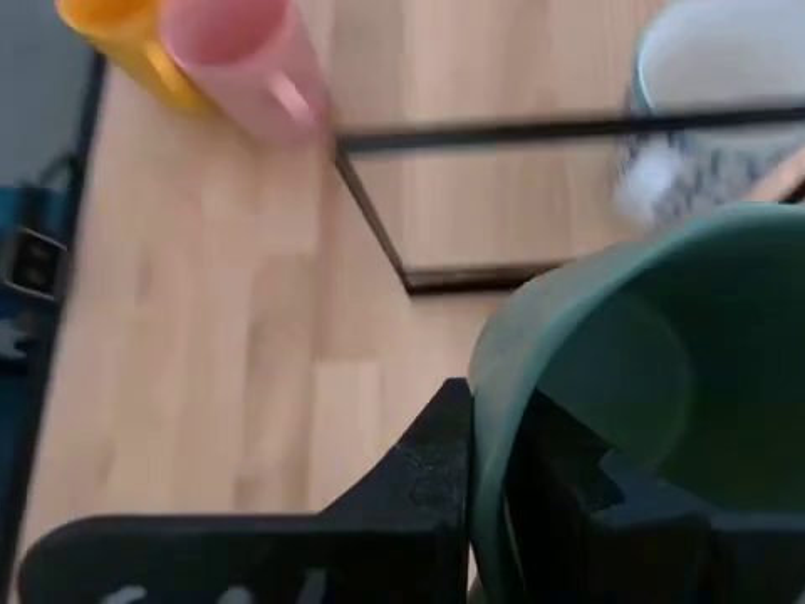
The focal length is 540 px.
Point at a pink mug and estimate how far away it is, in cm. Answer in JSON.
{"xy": [235, 41], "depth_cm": 38.5}
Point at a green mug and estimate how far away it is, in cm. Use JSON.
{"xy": [753, 344], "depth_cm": 13.8}
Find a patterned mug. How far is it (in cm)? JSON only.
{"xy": [732, 51], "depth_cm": 23.4}
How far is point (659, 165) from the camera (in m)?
0.238
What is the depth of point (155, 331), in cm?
39.2
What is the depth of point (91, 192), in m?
0.430
